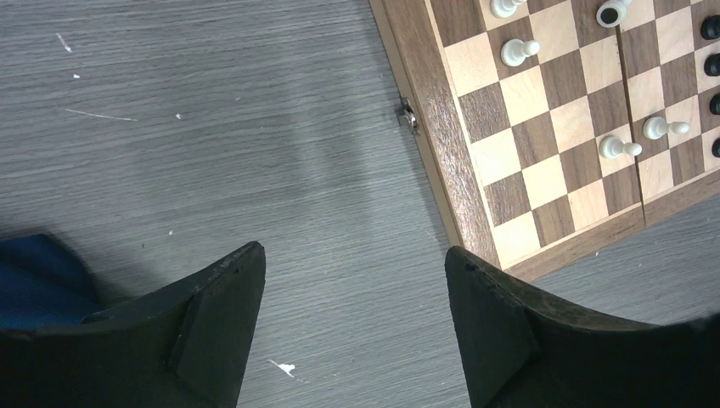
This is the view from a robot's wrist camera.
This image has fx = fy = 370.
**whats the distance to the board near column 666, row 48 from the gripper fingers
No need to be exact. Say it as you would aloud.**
twenty-seven centimetres

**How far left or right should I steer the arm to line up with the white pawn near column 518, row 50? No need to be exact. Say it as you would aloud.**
right: ten centimetres

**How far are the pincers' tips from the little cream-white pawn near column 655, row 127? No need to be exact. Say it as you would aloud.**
twenty-five centimetres

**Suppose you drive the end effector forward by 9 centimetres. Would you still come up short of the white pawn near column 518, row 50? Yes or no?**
yes

